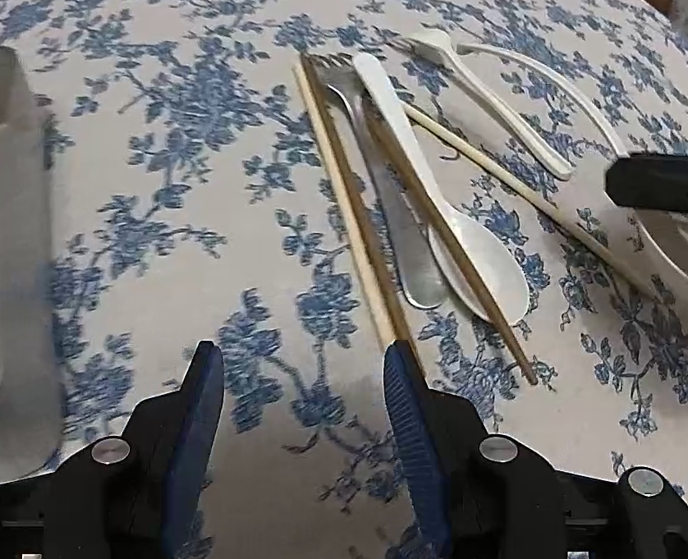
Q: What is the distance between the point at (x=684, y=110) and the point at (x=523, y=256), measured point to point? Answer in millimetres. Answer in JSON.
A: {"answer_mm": 231}
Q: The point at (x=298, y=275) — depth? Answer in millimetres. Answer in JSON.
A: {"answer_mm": 210}
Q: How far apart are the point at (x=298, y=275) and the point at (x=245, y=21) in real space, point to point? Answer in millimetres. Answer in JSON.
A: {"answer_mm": 203}
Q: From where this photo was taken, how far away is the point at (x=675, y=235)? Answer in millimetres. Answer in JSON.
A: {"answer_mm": 168}
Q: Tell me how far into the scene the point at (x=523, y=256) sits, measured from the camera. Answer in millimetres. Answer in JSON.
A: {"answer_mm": 226}
